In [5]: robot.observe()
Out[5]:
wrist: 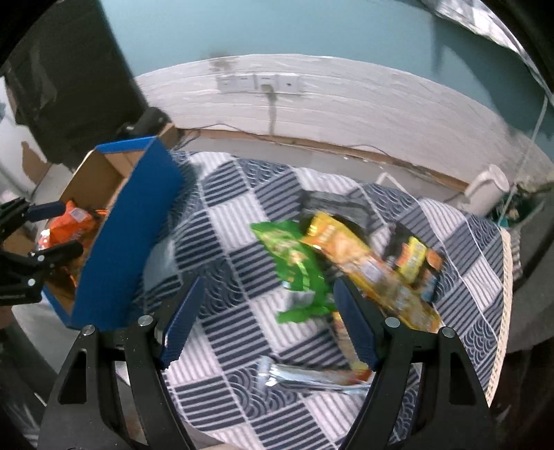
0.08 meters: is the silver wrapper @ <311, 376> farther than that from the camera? Yep
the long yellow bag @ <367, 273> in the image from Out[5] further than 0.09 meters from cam Yep
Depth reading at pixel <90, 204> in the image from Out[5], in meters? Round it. Depth: 0.36 meters.
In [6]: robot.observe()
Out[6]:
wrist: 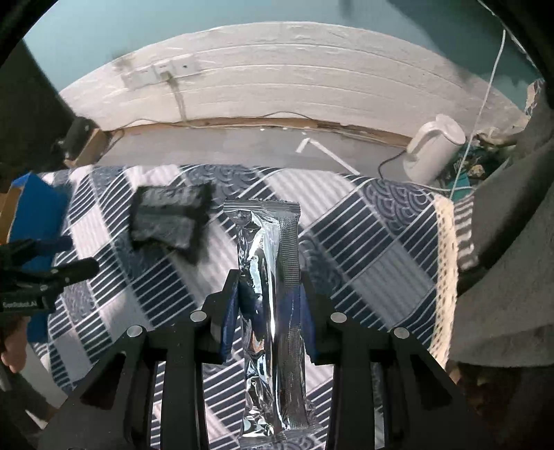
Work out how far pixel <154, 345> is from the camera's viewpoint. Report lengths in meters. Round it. 0.06 meters from the camera.
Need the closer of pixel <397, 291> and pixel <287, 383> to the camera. Pixel <287, 383> is closer to the camera.
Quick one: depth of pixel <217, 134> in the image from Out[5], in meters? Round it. Roughly 0.98 meters from the viewpoint.
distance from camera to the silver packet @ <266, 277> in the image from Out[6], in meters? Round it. About 0.10 meters from the camera.
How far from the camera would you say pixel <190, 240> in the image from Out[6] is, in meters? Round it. The depth is 0.21 meters.
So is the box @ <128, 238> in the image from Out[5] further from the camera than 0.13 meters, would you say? Yep
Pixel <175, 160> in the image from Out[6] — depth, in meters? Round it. Somewhere near 0.76 meters.
